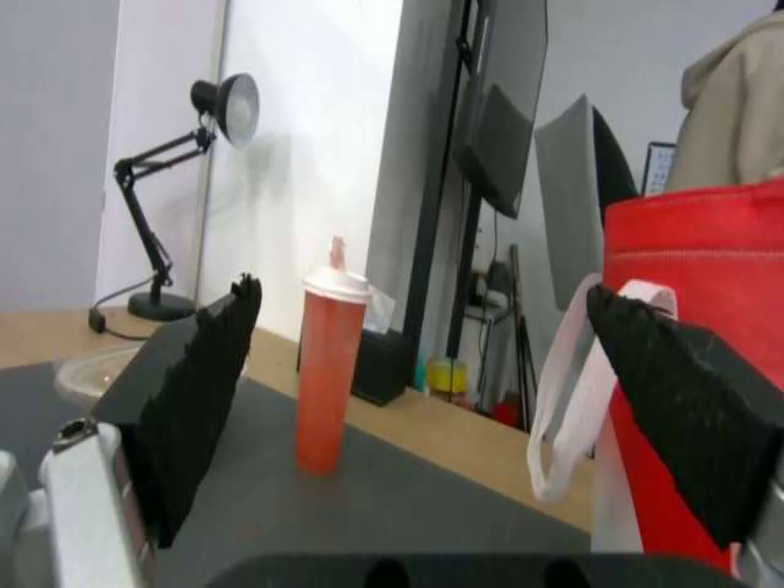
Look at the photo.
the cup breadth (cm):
7
